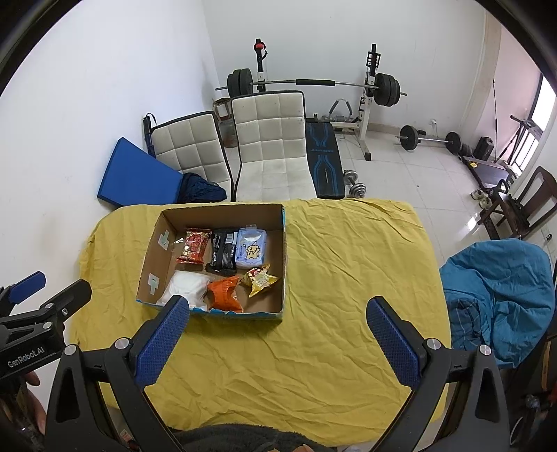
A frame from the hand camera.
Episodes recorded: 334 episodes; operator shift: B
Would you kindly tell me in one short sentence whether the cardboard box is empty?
No, there are several packets inside it.

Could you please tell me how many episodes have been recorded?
334 episodes

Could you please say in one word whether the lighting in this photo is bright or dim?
Bright

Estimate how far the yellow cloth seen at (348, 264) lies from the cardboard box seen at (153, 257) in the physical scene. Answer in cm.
Approx. 48.1 cm

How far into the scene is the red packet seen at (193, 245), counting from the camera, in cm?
Approx. 51.5 cm

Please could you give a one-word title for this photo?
Packets

